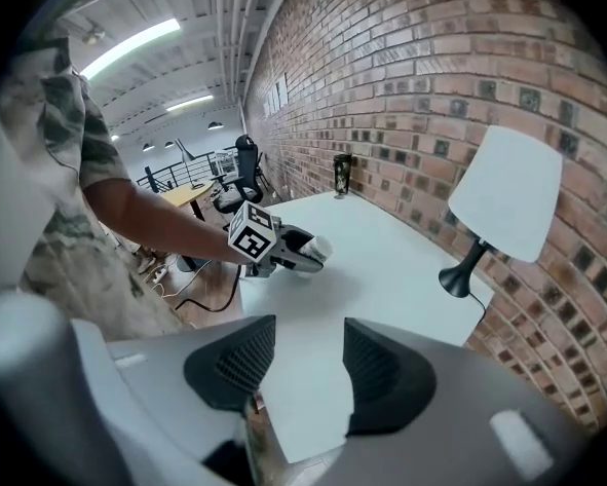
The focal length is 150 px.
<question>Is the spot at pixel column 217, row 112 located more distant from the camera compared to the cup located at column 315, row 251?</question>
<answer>yep</answer>
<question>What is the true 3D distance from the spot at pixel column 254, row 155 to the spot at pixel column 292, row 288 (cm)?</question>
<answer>172</answer>
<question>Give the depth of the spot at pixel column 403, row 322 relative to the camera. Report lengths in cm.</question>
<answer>27</answer>
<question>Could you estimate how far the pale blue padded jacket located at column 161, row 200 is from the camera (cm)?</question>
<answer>not in this picture</answer>
